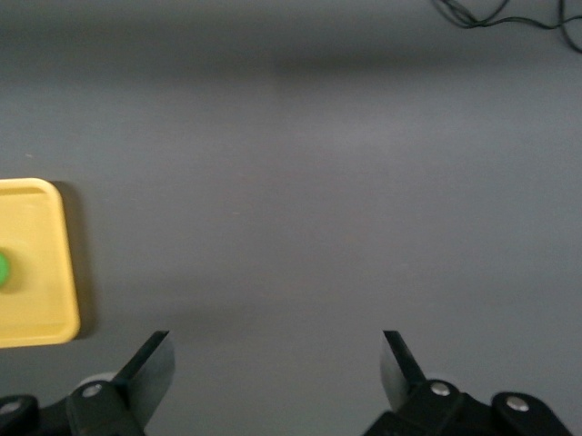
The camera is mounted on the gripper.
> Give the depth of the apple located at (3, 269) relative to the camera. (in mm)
553
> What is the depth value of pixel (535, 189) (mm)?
576
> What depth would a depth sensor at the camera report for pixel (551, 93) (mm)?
557
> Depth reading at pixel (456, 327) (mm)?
602
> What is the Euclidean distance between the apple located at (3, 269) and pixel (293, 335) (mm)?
477
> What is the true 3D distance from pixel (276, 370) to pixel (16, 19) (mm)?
680
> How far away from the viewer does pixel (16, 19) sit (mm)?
520
